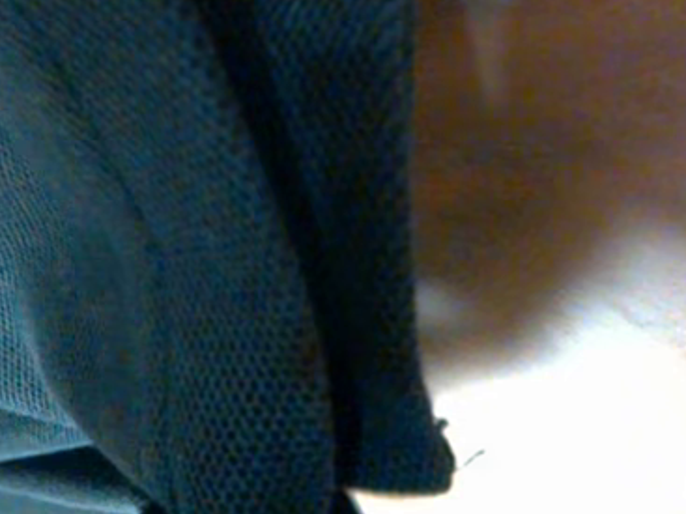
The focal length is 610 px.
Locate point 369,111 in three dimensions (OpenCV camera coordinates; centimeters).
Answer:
(0.2, -1.5, 6.2)

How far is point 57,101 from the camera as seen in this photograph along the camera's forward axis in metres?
0.067

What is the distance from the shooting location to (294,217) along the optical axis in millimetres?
71

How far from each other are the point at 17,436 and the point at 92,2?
0.281ft

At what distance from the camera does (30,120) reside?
2.80 inches

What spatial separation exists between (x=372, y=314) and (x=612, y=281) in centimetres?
2.5

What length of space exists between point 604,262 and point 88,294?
0.215 feet

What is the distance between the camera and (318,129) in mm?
64

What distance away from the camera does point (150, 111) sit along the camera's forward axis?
0.063 m

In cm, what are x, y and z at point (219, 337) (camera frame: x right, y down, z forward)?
(-1.4, 0.9, 6.6)

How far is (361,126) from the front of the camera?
2.48 inches

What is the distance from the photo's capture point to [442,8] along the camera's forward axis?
0.056 meters

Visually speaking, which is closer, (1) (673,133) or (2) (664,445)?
(1) (673,133)

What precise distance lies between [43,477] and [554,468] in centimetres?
9.5

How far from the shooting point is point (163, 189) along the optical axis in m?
0.066

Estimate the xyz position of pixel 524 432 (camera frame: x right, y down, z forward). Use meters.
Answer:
(0.024, 0.023, 0.087)

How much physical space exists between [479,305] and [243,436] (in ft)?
0.103

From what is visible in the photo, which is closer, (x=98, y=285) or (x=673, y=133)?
(x=673, y=133)

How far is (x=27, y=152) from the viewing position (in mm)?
76

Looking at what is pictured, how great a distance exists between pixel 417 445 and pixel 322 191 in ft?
0.113
